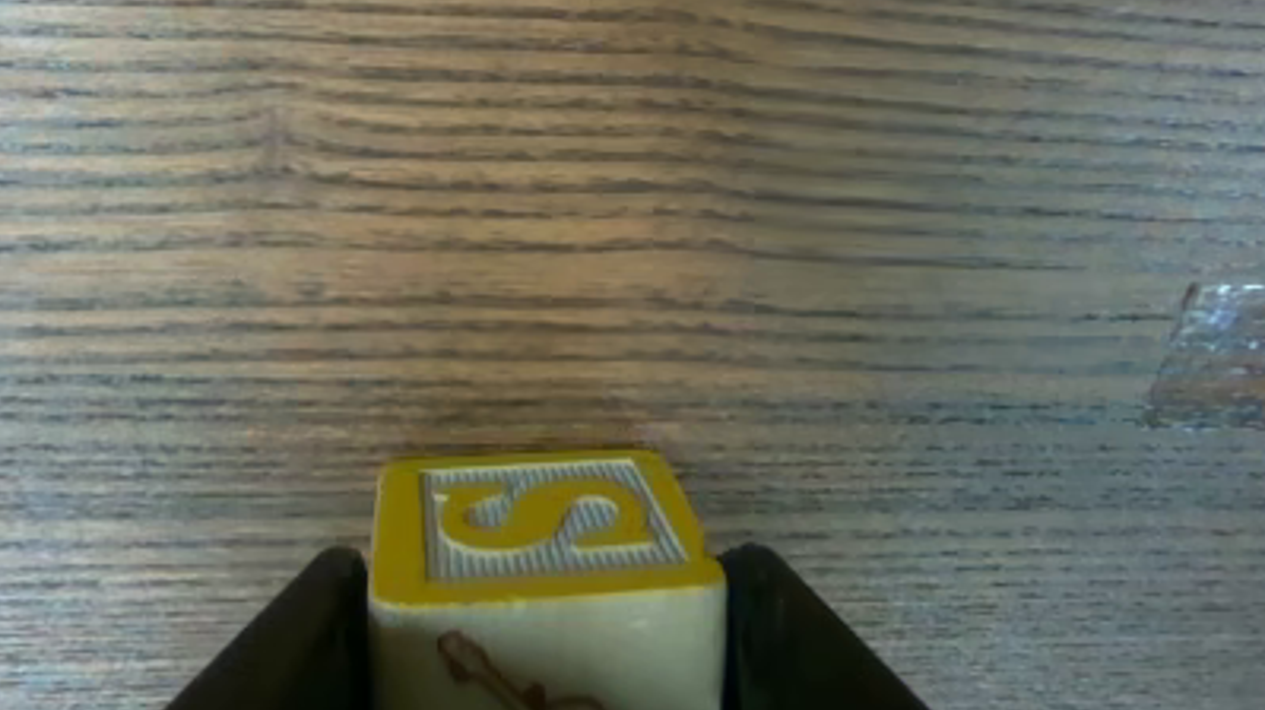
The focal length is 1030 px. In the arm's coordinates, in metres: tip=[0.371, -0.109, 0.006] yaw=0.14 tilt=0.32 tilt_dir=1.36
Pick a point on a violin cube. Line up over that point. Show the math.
Violin cube: pixel (546, 587)
Where the gripper would land: (542, 600)
Error right in the image ≈ -0.001 m
Error up in the image ≈ 0.007 m
Image right, in the arm's axes = (cos(yaw), sin(yaw)) = (cos(0.14), sin(0.14)) = (0.990, 0.140)
Image up, in the arm's axes = (-sin(yaw), cos(yaw)) = (-0.140, 0.990)
Move = error right × image right + error up × image up = -0.001 × (0.990, 0.140) + 0.007 × (-0.140, 0.990) = (-0.002, 0.007) m
New position = tip + move = (0.371, -0.109) + (-0.002, 0.007) = (0.369, -0.102) m
Length of the move = √((-0.002)² + 0.007²) = 0.007 m
Lined up before moving (within 0.02 m)? 0.007 < 0.02, so yes
